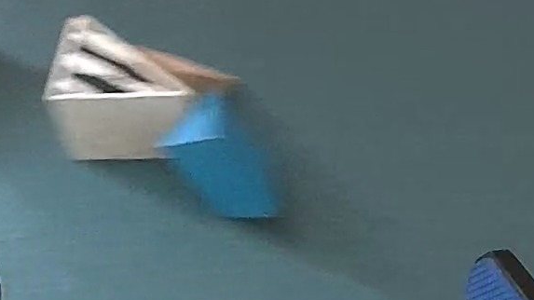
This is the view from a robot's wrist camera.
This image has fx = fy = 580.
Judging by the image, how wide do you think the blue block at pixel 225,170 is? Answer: about 2.3 cm
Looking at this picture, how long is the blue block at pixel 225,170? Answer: about 3.8 cm
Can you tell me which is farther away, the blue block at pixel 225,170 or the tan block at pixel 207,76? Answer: the tan block
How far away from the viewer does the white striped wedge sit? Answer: about 17.0 cm
